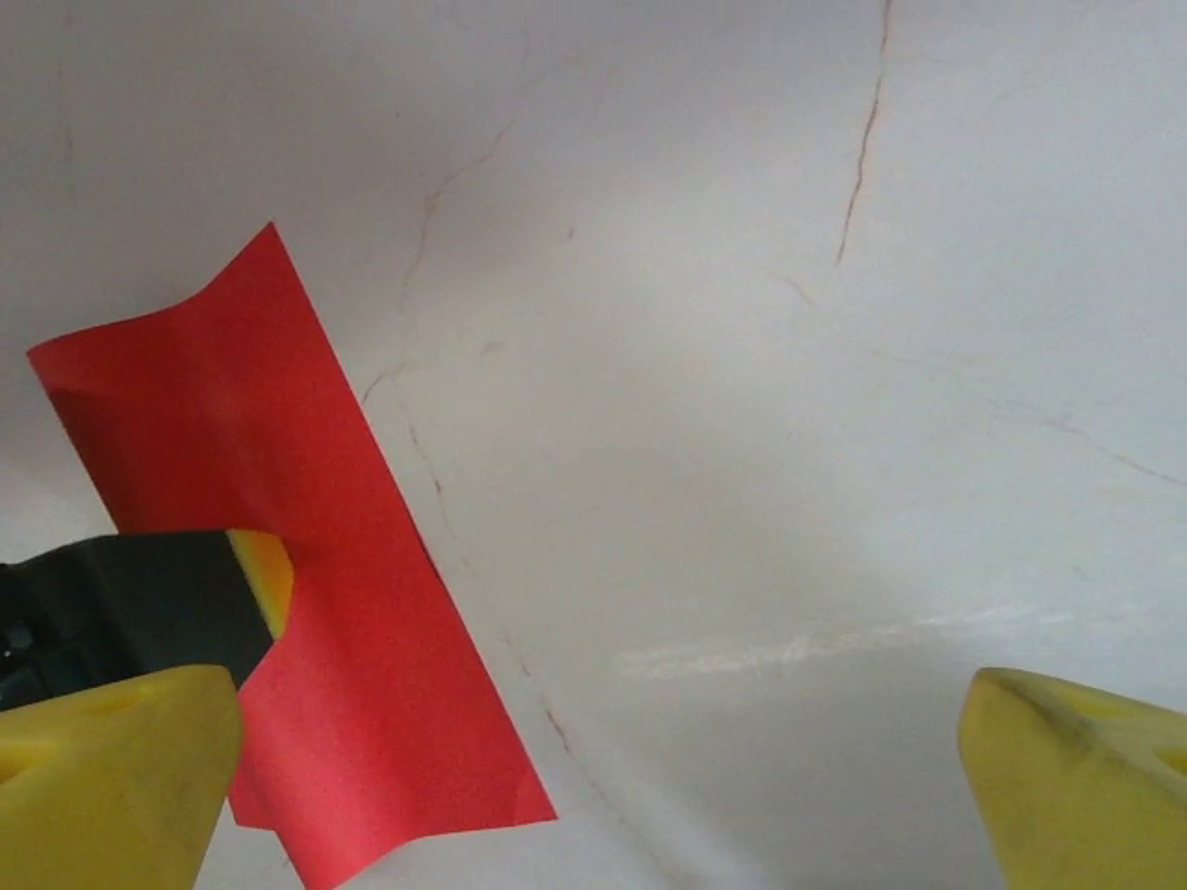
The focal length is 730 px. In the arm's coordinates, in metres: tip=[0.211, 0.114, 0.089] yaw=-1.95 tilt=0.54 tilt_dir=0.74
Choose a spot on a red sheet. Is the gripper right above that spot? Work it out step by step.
Red sheet: at (344, 575)
Going straight down, the gripper lands at: (768, 522)
Offset right in the picture: about -0.135 m
Offset up in the picture: about -0.043 m
Picture right, in the arm's axes = (cos(yaw), sin(yaw)) = (cos(-1.95), sin(-1.95)) = (-0.370, -0.929)
Picture up, in the arm's axes = (-sin(yaw), cos(yaw)) = (0.929, -0.370)
Move = offset right * picture right + offset up * picture up = -0.135 * (-0.370, -0.929) + (-0.043) * (0.929, -0.370) = (0.010, 0.141) m
Goal = tip + move = (0.211, 0.114) + (0.010, 0.141) = (0.221, 0.255) m
Distance to move = sqrt(0.010^2 + 0.141^2) = 0.141 m
Lined up (within 0.02 m)? 0.141 >= 0.02, so no
